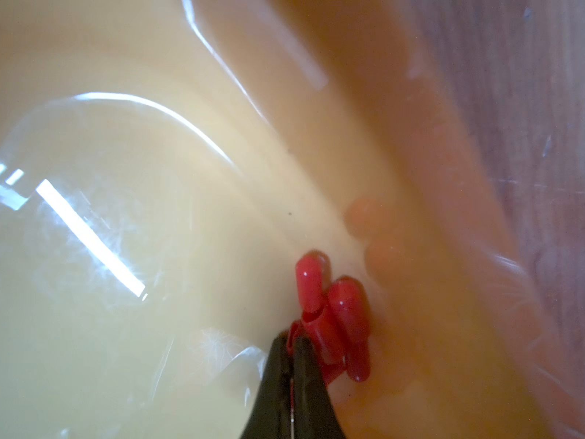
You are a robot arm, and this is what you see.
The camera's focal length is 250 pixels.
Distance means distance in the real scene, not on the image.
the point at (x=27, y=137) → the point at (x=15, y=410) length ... 3.4 inches.
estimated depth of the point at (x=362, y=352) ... 3.9 inches.
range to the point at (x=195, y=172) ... 3.0 inches.
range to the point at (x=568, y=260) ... 5.0 inches.
